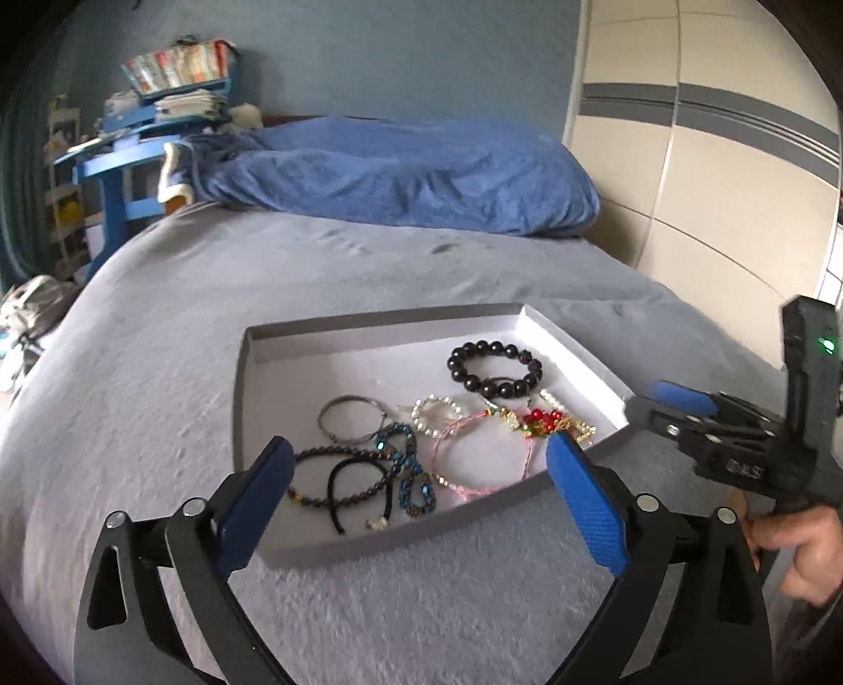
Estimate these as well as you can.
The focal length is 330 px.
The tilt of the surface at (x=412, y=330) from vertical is 11 deg.
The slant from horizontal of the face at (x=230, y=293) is 0 deg.
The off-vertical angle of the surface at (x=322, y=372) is 89 deg.
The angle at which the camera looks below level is 32 deg.
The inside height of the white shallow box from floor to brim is 0.03 m.
